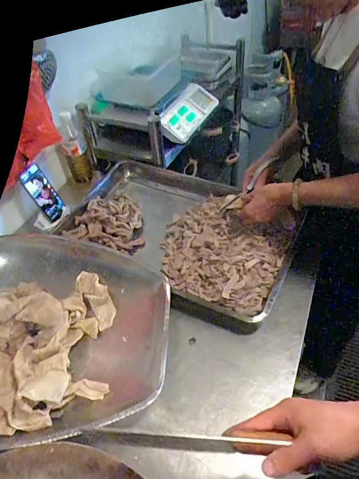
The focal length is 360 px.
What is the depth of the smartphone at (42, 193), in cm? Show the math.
Opposite edges: (25, 169), (60, 218)
Actual size parallel to the image plane: about 14.8 cm
Size in the image = sqrt((60 - 25)^2 + (218 - 169)^2) = 60 px
Depth = focal length * actual size / size in the image = 360 * 14.8 / 60 = 88.8 cm
